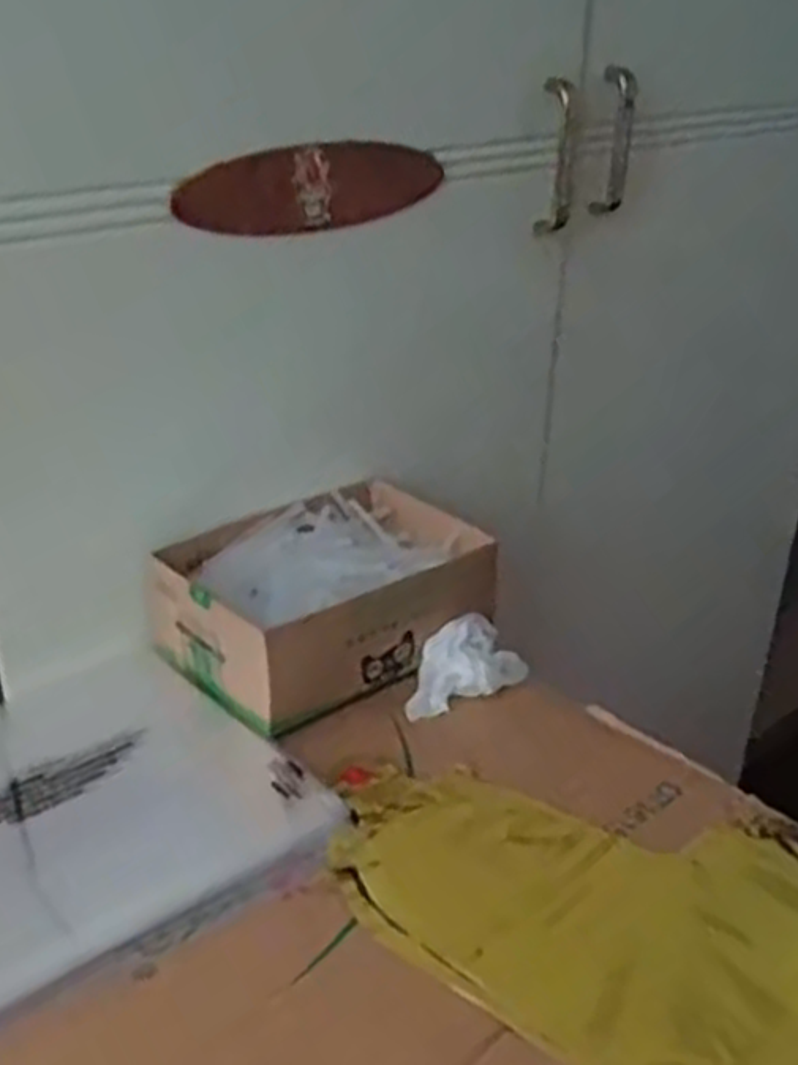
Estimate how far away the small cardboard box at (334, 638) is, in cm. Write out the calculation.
Edges: (169, 664), (492, 538)
Actual span ≈ 21.6 cm
Apparent span = √((492 − 169)² + (664 − 538)²) = 347 px
Focal length ≈ 1110 px
Depth = focal length × actual span ÷ apparent span = 1110 × 21.6 ÷ 347 = 69.1 cm
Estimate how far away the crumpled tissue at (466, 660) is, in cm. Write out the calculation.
Edges: (405, 713), (526, 664)
Actual span ≈ 8.0 cm
Apparent span = √((526 − 405)² + (713 − 664)²) = 131 px
Depth = focal length × actual span ÷ apparent span = 1110 × 8.0 ÷ 131 = 67.8 cm
